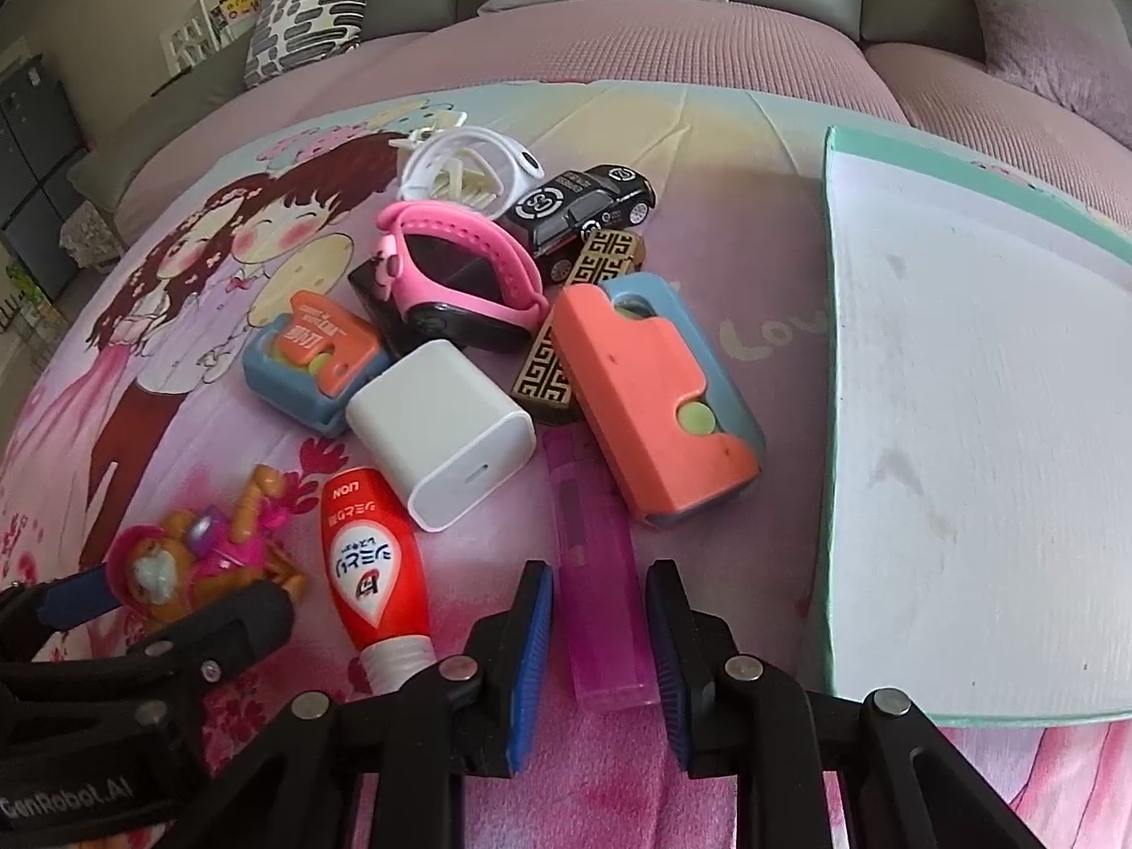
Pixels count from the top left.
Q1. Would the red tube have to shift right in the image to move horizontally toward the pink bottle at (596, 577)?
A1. yes

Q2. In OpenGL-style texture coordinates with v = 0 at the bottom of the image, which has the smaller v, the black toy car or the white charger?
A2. the white charger

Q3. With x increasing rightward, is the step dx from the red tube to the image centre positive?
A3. yes

